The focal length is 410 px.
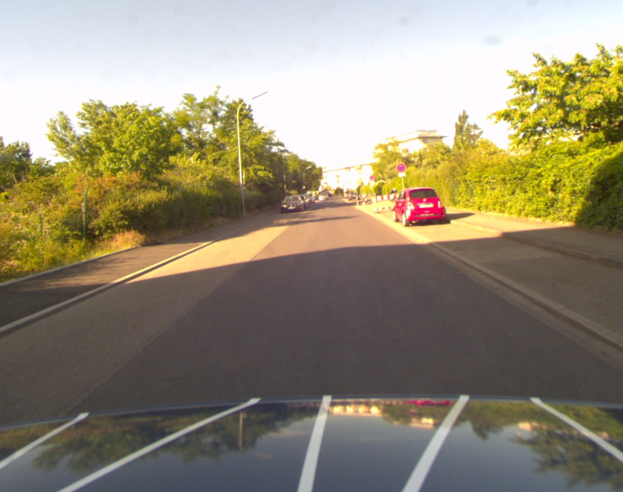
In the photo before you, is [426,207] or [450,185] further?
[450,185]

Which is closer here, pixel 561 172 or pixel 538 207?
pixel 561 172

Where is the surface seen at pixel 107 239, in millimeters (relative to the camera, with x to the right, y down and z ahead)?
(-6806, -277, 13938)

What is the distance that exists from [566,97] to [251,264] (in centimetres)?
933

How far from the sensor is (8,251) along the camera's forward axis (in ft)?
31.7

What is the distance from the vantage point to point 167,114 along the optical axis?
4272cm

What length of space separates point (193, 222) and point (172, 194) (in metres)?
1.57

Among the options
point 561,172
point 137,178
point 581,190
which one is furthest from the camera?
point 137,178

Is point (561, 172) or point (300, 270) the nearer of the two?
point (300, 270)

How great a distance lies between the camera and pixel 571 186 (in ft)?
32.7

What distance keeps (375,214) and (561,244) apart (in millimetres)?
16083

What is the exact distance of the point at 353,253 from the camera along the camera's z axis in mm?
10706

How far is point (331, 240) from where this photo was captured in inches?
537

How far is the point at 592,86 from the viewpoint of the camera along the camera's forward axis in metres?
10.1

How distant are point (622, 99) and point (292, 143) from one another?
163ft

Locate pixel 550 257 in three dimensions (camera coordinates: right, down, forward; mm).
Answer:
(4986, 224, 8371)

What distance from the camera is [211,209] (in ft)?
70.5

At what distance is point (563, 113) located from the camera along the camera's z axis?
1005cm

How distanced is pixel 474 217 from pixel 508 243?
6.33m

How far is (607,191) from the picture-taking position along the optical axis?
9014 mm

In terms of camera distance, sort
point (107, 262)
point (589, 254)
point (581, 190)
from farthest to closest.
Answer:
point (107, 262) → point (581, 190) → point (589, 254)

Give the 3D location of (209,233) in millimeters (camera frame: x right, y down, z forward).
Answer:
(-4652, -636, 18979)

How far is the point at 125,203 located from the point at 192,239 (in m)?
3.01
